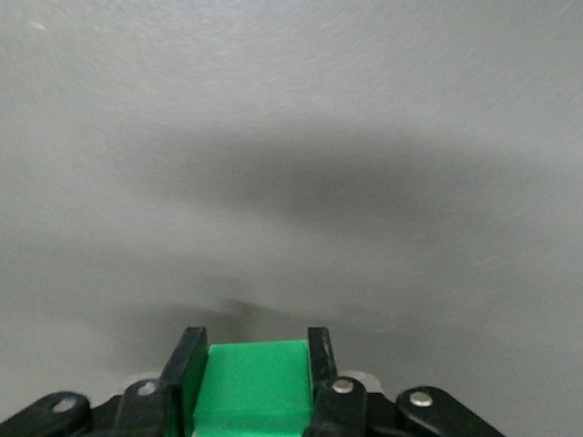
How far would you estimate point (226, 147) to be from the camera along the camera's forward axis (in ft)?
0.568

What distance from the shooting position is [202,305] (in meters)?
0.193

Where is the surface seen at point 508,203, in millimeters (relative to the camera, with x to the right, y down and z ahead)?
(87, -6, 180)

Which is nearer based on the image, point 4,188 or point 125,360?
point 4,188

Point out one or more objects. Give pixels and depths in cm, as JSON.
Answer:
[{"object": "green cube", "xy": [250, 393], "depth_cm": 13.6}]

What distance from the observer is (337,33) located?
16.1cm

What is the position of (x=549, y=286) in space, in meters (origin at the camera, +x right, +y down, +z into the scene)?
(0.109, 0.028, 0.191)

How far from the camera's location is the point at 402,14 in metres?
0.159

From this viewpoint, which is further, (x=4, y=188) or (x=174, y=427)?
(x=4, y=188)

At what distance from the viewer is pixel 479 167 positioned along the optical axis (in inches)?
6.93

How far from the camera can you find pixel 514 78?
16.6 cm

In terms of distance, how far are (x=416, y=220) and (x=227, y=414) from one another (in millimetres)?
102

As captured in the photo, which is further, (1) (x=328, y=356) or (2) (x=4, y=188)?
(2) (x=4, y=188)

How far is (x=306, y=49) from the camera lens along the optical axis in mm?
162

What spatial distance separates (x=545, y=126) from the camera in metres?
0.171

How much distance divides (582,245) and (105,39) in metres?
0.204

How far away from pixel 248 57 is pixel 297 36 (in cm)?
1.9
